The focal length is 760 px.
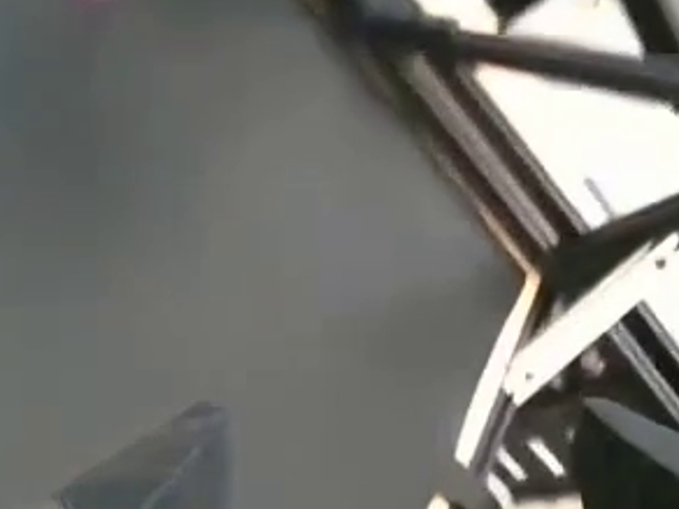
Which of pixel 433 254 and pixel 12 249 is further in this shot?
pixel 433 254

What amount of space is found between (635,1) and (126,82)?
2.058 ft

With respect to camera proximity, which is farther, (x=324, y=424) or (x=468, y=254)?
(x=468, y=254)

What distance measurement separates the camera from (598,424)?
9.6cm

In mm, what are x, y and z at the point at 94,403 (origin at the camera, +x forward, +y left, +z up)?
(318, 105, -64)

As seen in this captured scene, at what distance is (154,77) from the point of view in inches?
15.81

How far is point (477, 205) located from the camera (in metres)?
0.555

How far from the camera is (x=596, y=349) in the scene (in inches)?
23.62

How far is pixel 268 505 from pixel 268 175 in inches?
7.16

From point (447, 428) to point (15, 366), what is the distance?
25.9 cm

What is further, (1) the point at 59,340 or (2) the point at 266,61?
(2) the point at 266,61

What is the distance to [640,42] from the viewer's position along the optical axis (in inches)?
32.81

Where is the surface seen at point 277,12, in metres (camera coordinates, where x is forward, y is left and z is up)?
(0.483, 0.039, 0.151)

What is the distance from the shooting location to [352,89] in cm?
50.6

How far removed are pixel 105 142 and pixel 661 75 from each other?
326 millimetres

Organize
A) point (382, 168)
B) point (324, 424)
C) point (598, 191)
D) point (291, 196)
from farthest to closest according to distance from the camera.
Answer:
point (598, 191) → point (382, 168) → point (291, 196) → point (324, 424)

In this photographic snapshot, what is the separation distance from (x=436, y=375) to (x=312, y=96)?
0.190 meters

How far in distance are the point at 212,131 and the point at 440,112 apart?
0.191 metres

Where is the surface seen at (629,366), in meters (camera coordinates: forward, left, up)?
(0.597, -0.230, -0.089)

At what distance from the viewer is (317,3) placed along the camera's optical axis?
0.511m

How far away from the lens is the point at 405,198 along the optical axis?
1.656 ft

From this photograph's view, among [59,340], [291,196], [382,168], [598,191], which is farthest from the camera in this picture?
[598,191]

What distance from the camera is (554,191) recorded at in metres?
0.601
